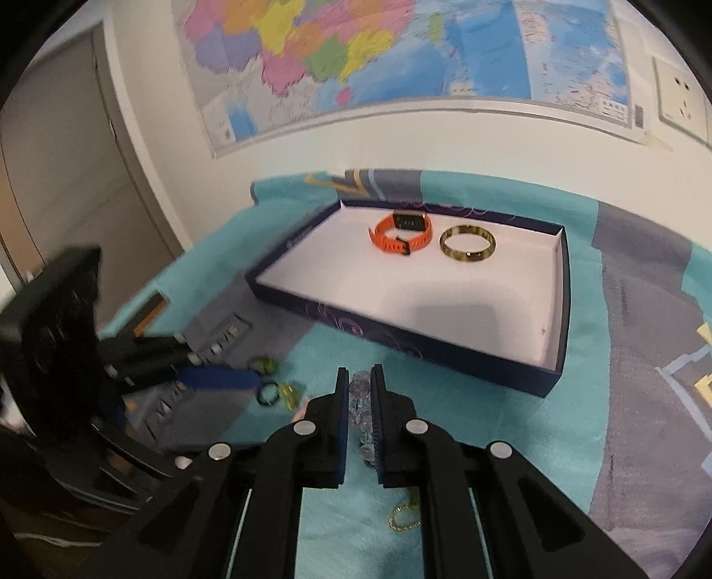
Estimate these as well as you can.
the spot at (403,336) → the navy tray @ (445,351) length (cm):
3.0
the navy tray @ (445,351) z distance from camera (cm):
16.9
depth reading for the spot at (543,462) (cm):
11.5
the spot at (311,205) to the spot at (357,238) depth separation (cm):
15.2
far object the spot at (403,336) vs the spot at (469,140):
spot at (469,140)
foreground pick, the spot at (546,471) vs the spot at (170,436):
spot at (546,471)
